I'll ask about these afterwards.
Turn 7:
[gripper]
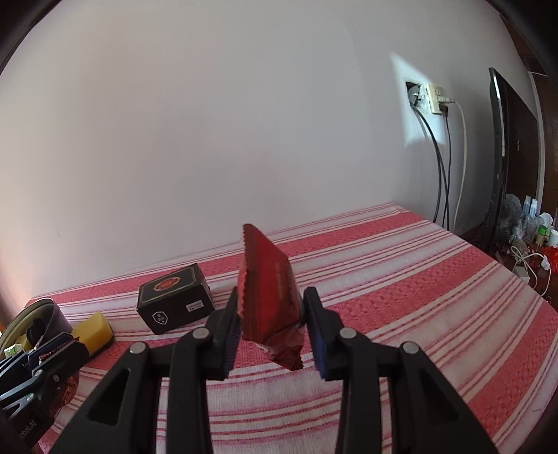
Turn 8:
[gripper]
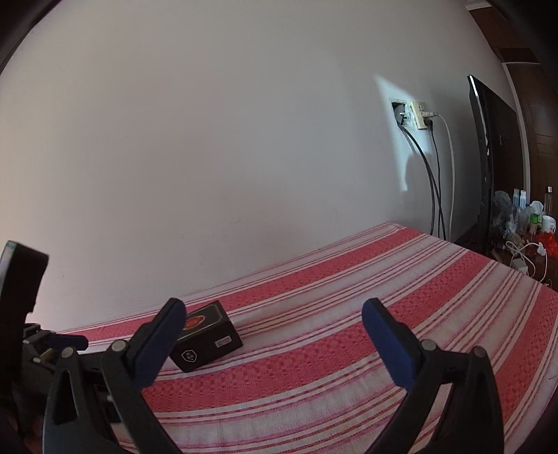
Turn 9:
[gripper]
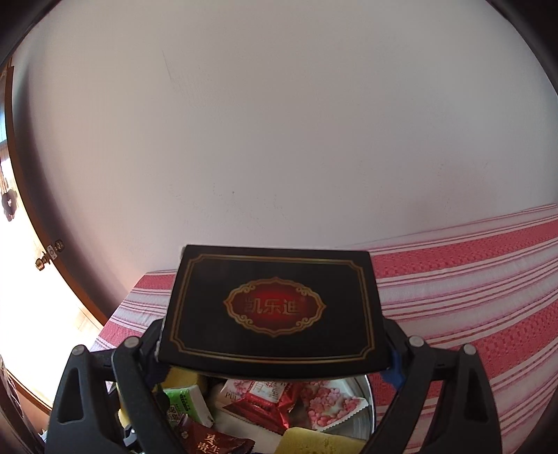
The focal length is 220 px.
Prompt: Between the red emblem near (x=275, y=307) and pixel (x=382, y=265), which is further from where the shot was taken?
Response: Pixel (x=382, y=265)

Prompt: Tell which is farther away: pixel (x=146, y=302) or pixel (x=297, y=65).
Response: Pixel (x=146, y=302)

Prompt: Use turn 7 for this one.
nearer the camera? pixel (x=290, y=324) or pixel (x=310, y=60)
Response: Pixel (x=290, y=324)

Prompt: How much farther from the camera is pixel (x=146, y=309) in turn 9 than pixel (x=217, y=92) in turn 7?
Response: 0.056 m

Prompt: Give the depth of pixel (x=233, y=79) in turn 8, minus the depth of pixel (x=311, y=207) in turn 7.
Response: -0.126 m

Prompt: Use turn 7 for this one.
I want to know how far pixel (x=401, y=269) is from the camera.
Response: Around 0.255 m

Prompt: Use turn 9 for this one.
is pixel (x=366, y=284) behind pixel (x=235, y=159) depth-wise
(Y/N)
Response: N

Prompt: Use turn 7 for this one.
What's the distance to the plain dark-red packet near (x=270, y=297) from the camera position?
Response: Around 0.091 m

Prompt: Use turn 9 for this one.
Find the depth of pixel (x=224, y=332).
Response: Around 0.074 m

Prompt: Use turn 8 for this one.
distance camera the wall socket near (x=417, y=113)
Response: Around 0.439 m

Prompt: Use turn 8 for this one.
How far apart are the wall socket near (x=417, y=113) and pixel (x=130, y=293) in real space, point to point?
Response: Around 0.882 m

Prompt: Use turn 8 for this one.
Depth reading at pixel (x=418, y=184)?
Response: Around 0.500 m

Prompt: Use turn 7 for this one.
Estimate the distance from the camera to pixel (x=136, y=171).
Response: Around 0.350 m

